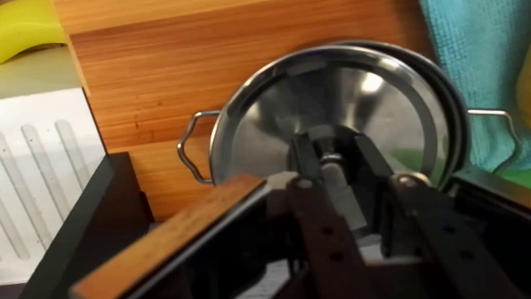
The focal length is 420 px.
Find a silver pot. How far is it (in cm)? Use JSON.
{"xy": [361, 85], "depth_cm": 17.0}
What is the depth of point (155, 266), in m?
0.09
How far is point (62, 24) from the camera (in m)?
0.18
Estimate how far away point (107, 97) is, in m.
0.20
